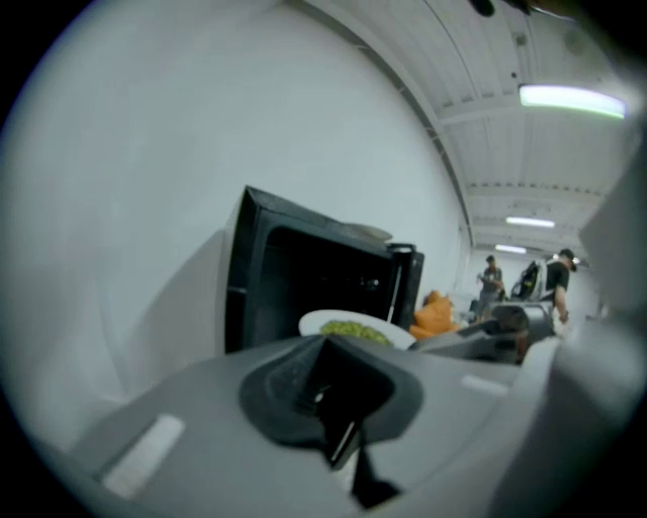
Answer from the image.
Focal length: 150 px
In the depth comparison of the spot at pixel (329, 142) and the spot at pixel (452, 220), the closer one is the spot at pixel (329, 142).
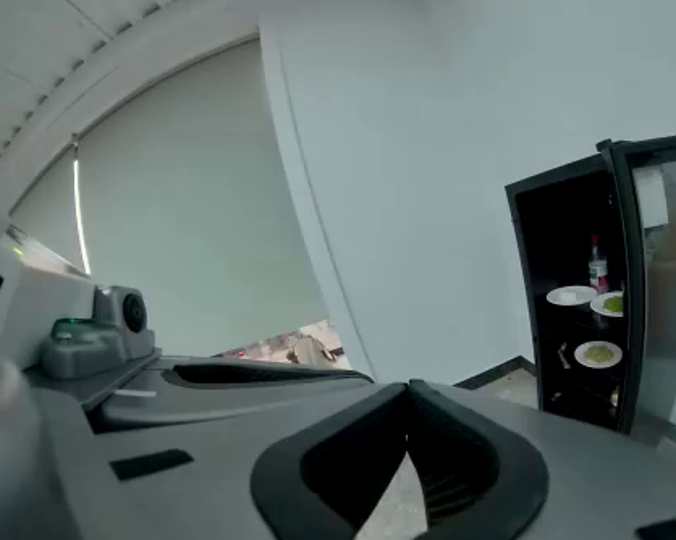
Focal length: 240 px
In the depth comparison of the spot at pixel (340, 80) and the spot at pixel (484, 75), the closer one is the spot at pixel (484, 75).
